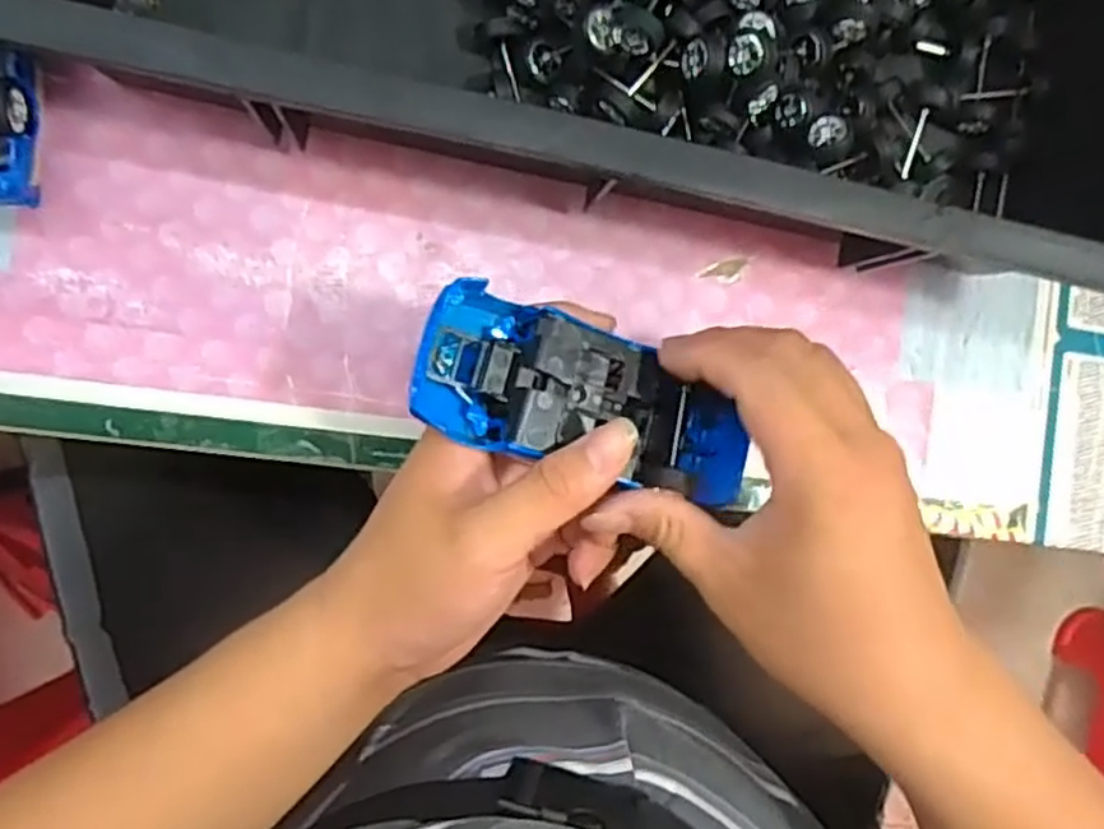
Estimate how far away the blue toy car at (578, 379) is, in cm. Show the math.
Edge pixels: (420, 340), (744, 470)
Physical span ≈ 12.7 cm
Apparent span = √((744 - 420)² + (470 - 340)²) = 349 px
Focal length ≈ 870 px
Distance from the camera = focal length × physical span / apparent span = 870 × 12.7 / 349 = 31.7 cm
